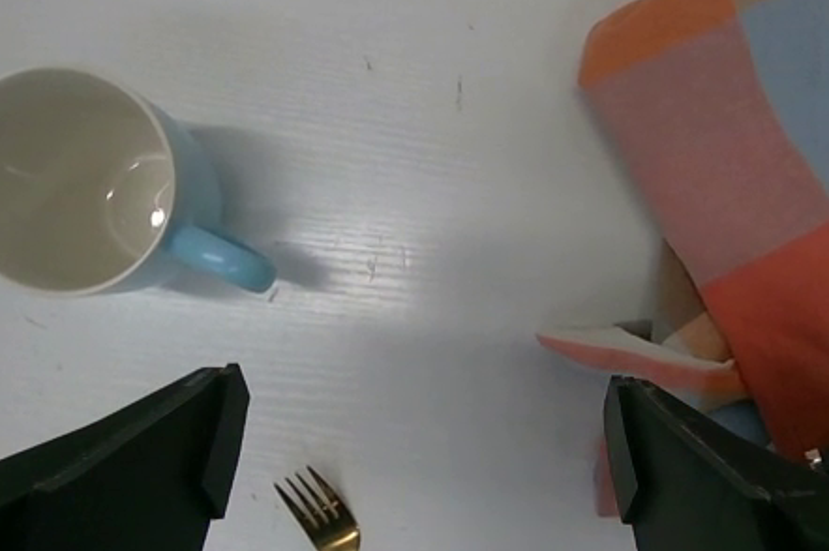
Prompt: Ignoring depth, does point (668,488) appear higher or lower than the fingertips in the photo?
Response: Lower

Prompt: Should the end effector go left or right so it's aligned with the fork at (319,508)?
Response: Left

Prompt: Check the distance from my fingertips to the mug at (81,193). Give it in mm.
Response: 243 mm

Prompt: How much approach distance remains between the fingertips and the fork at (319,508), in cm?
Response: 6.8 cm

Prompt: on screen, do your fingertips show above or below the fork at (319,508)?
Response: Above

